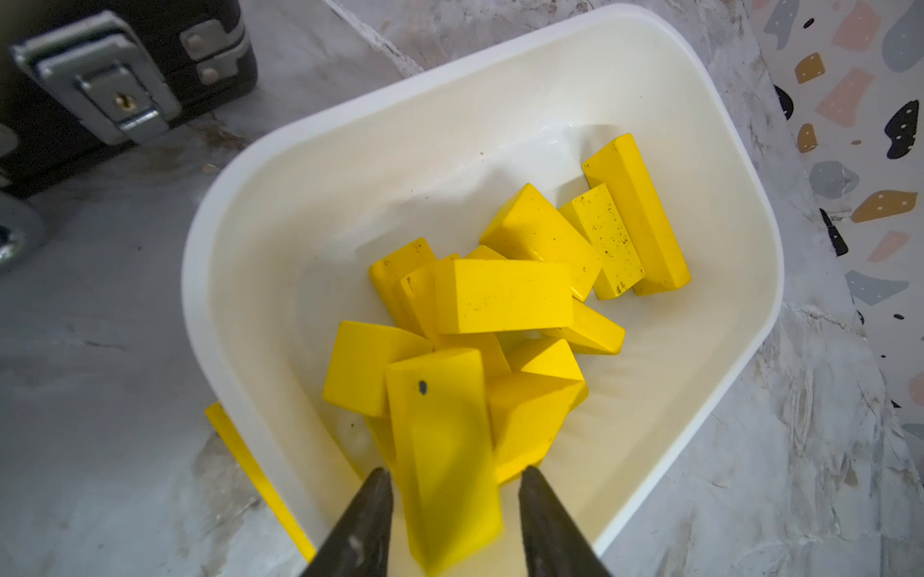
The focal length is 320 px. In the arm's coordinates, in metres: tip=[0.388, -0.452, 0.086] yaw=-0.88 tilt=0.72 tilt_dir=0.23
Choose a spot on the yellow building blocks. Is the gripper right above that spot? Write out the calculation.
Yellow building blocks: pixel (503, 294)
Where the gripper would land: (452, 479)
Error right in the image ≈ 0.022 m
Error up in the image ≈ 0.055 m
Image right, in the arm's axes = (cos(yaw), sin(yaw)) = (cos(-0.88), sin(-0.88)) = (0.637, -0.771)
Image up, in the arm's axes = (-sin(yaw), cos(yaw)) = (0.771, 0.637)
Move = error right * image right + error up * image up = 0.022 * (0.637, -0.771) + 0.055 * (0.771, 0.637) = (0.056, 0.018) m
New position = tip + move = (0.388, -0.452) + (0.056, 0.018) = (0.444, -0.434) m
Distance to move = sqrt(0.056^2 + 0.018^2) = 0.059 m
Lined up (within 0.02 m)? 0.059 >= 0.02, so no
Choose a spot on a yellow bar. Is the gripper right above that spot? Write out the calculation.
Yellow bar: pixel (443, 450)
Where the gripper would land: (452, 479)
Error right in the image ≈ -0.002 m
Error up in the image ≈ 0.008 m
Image right, in the arm's axes = (cos(yaw), sin(yaw)) = (cos(-0.88), sin(-0.88)) = (0.637, -0.771)
Image up, in the arm's axes = (-sin(yaw), cos(yaw)) = (0.771, 0.637)
Move = error right * image right + error up * image up = -0.002 * (0.637, -0.771) + 0.008 * (0.771, 0.637) = (0.005, 0.007) m
New position = tip + move = (0.388, -0.452) + (0.005, 0.007) = (0.393, -0.445) m
Distance to move = sqrt(0.005^2 + 0.007^2) = 0.009 m
Lined up (within 0.02 m)? 0.009 < 0.02, so yes
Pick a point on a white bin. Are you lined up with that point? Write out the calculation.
White bin: pixel (310, 209)
Where the gripper would land: (452, 479)
Error right in the image ≈ -0.046 m
Error up in the image ≈ 0.089 m
Image right, in the arm's axes = (cos(yaw), sin(yaw)) = (cos(-0.88), sin(-0.88)) = (0.637, -0.771)
Image up, in the arm's axes = (-sin(yaw), cos(yaw)) = (0.771, 0.637)
Move = error right * image right + error up * image up = -0.046 * (0.637, -0.771) + 0.089 * (0.771, 0.637) = (0.039, 0.092) m
New position = tip + move = (0.388, -0.452) + (0.039, 0.092) = (0.427, -0.360) m
Distance to move = sqrt(0.039^2 + 0.092^2) = 0.100 m
Lined up (within 0.02 m)? 0.100 >= 0.02, so no
